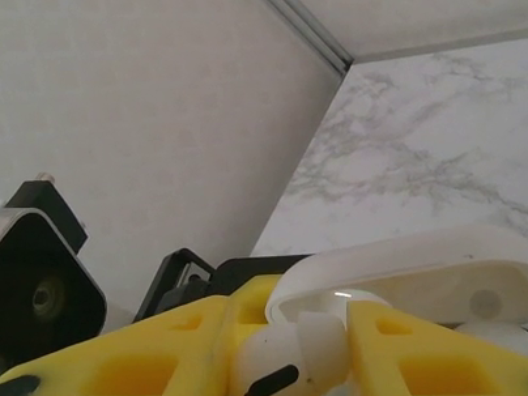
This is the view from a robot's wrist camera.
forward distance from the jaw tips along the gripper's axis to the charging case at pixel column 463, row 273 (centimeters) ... 0.5
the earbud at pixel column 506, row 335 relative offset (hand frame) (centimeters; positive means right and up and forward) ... 4.0, -0.4, 0.1
